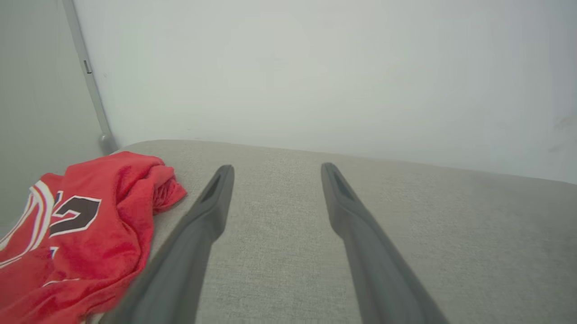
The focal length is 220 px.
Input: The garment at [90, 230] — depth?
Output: 0.208 m.
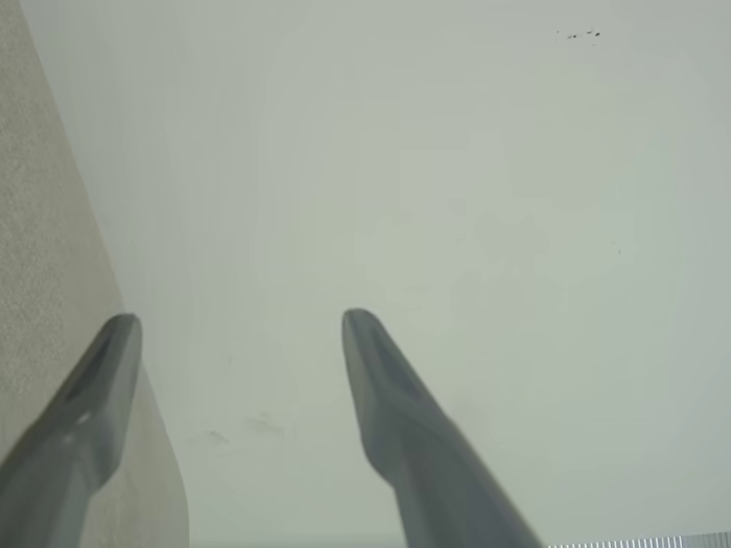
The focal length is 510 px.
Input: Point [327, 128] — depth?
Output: 0.610 m.
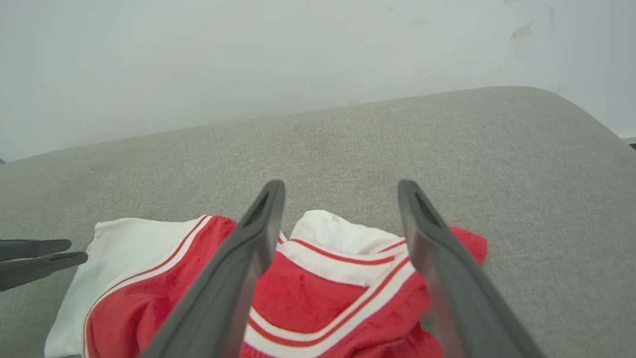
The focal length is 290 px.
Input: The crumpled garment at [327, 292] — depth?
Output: 0.203 m.
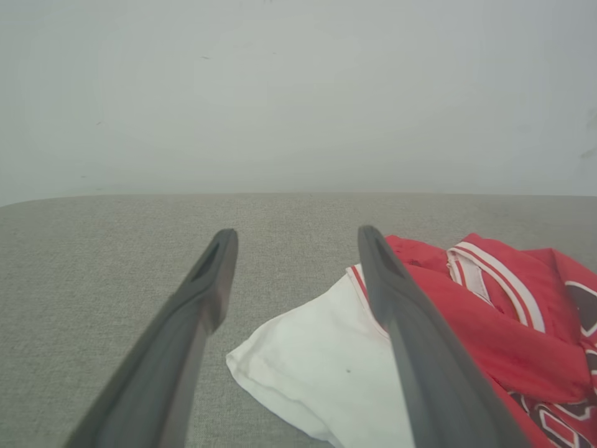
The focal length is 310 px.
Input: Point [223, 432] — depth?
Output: 0.188 m.
